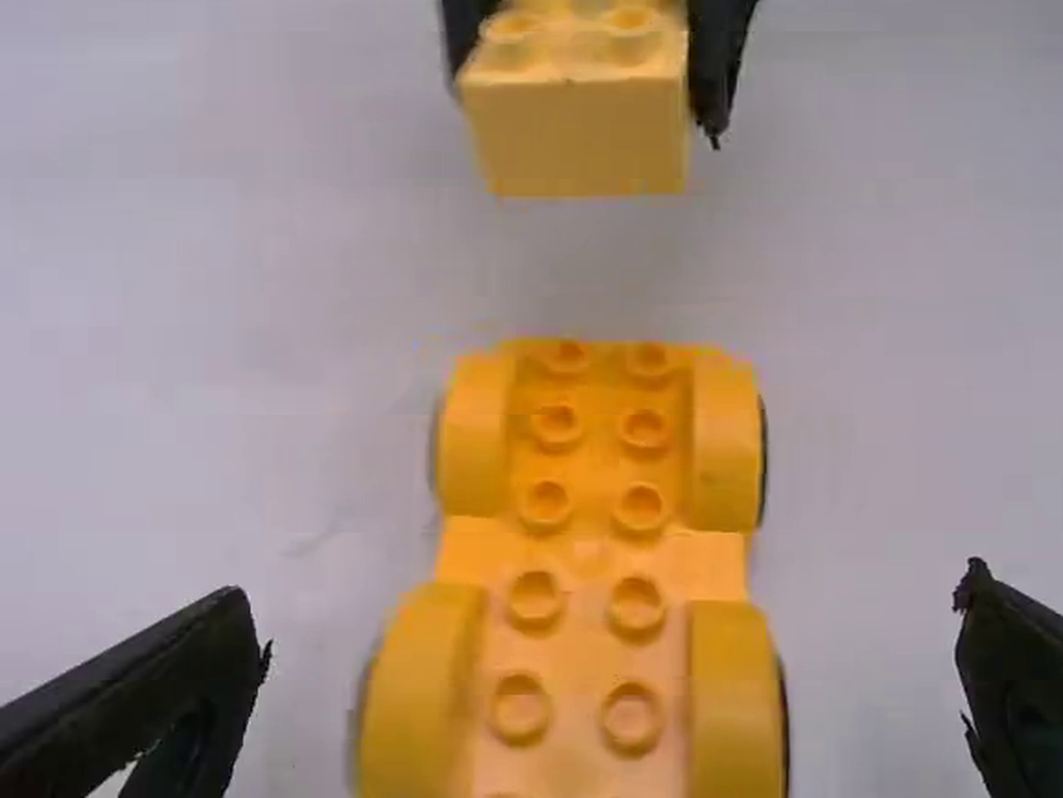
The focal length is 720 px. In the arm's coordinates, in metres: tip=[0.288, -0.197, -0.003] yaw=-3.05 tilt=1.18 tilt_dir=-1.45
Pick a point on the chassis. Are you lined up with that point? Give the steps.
Chassis: pixel (592, 559)
Going straight down, the gripper lands at: (616, 661)
Offset right in the picture ≈ -0.004 m
Offset up in the picture ≈ 0.016 m
Picture right, in the arm's axes = (cos(yaw), sin(yaw)) = (cos(-3.05), sin(-3.05)) = (-0.996, -0.091)
Picture up, in the arm's axes = (-sin(yaw), cos(yaw)) = (0.091, -0.996)
Move = offset right · picture right + offset up · picture up = -0.004 · (-0.996, -0.091) + 0.016 · (0.091, -0.996) = (0.005, -0.016) m
Target = tip + move = (0.288, -0.197) + (0.005, -0.016) = (0.293, -0.213) m
Length of the move = √(0.005² + (-0.016)²) = 0.017 m
Lined up (within 0.02 m)? 0.017 < 0.02, so yes
